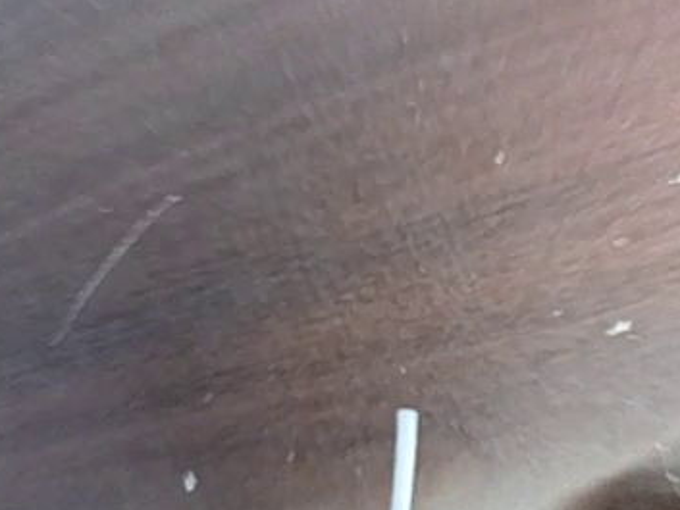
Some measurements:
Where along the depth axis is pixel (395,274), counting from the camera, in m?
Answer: ~0.167 m
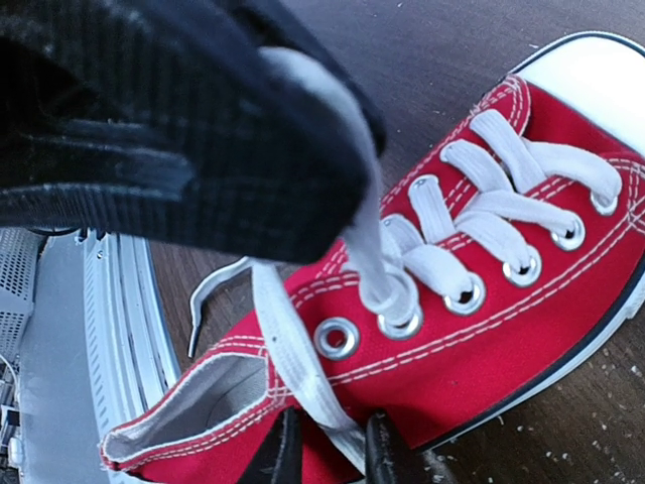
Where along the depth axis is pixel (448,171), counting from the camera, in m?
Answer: ~0.093 m
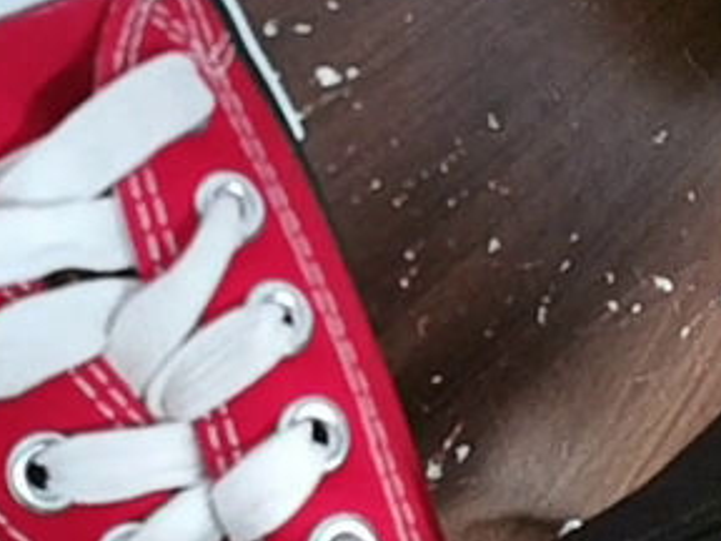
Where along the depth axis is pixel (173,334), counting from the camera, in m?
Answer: ~0.100 m
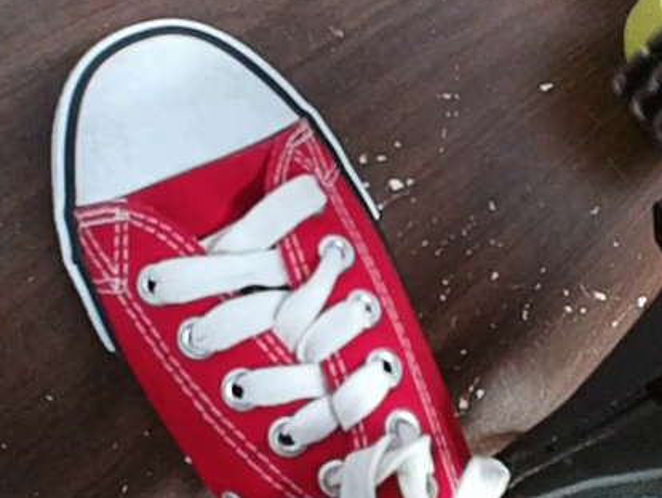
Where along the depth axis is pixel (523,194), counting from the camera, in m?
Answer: ~0.222 m
